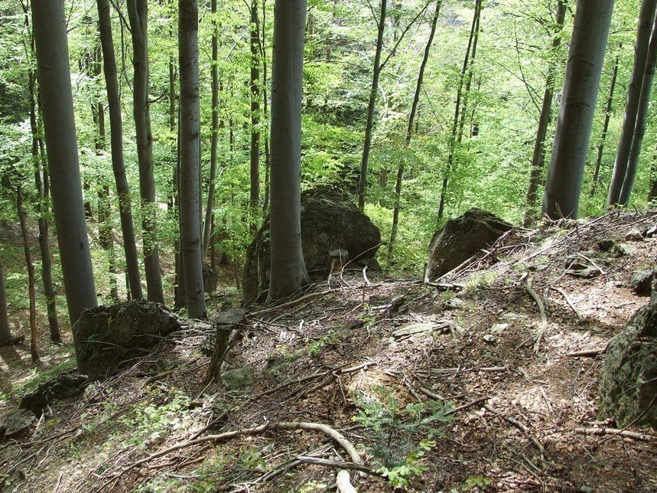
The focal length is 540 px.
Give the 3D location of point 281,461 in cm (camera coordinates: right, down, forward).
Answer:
(-30, 132, 338)

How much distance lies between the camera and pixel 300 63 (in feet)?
19.6

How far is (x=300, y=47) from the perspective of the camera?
5931mm

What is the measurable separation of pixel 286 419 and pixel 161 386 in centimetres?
180

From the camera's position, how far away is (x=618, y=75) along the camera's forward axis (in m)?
17.8

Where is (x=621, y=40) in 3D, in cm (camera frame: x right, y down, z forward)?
(752, -535, 1457)

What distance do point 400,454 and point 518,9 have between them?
1562 cm

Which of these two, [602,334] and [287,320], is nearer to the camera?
[602,334]

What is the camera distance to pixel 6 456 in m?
4.81

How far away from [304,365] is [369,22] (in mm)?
14017

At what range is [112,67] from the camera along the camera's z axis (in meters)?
8.70

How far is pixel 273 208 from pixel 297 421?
320cm

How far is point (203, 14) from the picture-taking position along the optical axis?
463 inches

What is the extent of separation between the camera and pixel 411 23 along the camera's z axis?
1494cm

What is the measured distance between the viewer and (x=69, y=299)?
255 inches

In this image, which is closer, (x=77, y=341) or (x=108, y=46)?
(x=77, y=341)

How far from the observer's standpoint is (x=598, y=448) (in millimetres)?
2984

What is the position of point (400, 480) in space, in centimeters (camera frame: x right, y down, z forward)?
(36, 119, 286)

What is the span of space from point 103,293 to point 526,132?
49.8 feet

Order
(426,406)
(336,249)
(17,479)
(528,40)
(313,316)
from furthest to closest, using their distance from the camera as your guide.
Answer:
1. (528,40)
2. (336,249)
3. (313,316)
4. (17,479)
5. (426,406)

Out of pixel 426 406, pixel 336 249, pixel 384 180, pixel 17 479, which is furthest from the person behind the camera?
pixel 384 180

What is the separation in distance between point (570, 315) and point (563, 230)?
6.48ft
